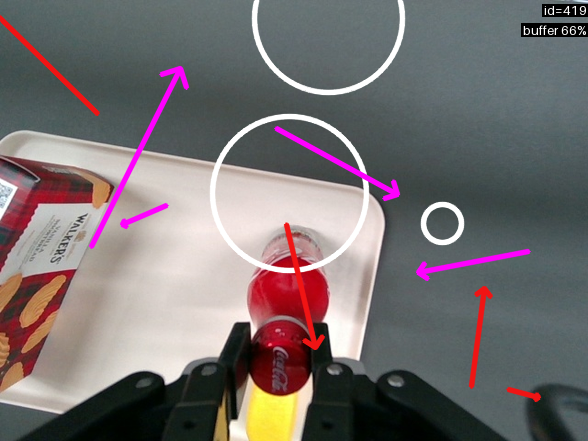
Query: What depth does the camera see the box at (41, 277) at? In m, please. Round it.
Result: It's 0.31 m away.
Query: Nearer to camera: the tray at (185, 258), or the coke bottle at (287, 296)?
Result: Closer: the coke bottle
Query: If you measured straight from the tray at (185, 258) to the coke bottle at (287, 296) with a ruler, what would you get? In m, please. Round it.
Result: Just about 0.19 m.
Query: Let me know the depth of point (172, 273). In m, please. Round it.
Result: 0.35 m, roughly.
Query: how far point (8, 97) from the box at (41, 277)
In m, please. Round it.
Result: It comes to 0.19 m.
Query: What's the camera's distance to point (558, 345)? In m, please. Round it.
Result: It's roughly 0.33 m from the lens.
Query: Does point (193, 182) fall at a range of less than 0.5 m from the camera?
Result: yes
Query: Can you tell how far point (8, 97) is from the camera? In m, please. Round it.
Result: Close to 0.35 m.
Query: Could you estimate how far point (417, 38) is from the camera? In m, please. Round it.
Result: About 0.33 m.
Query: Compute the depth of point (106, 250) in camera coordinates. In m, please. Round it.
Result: 0.35 m, roughly.
